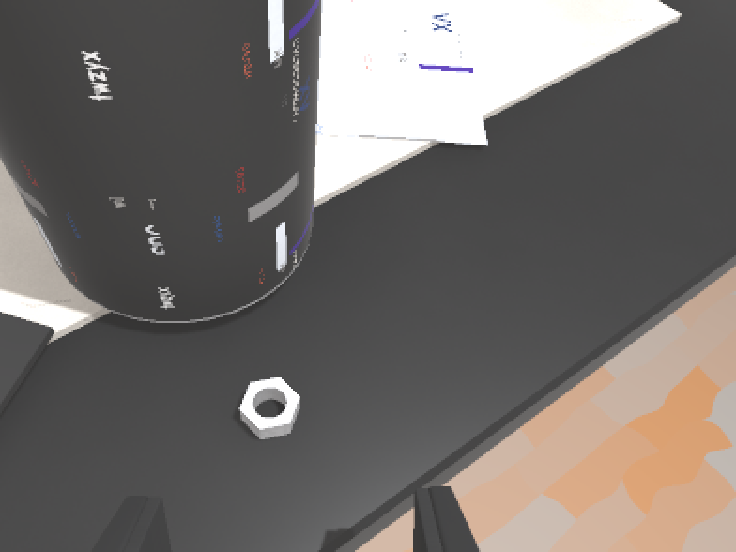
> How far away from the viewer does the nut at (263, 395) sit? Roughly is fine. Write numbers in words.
Fifteen centimetres
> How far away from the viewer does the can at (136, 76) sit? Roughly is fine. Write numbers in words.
Ten centimetres
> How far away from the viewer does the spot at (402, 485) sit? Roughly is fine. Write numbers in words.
Fourteen centimetres
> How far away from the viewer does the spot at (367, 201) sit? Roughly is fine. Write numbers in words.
Twenty centimetres
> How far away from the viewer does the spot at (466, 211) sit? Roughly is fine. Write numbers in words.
Twenty centimetres
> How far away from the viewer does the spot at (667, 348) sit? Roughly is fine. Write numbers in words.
Ninety-six centimetres
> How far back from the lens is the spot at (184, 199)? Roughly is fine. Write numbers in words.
Twelve centimetres
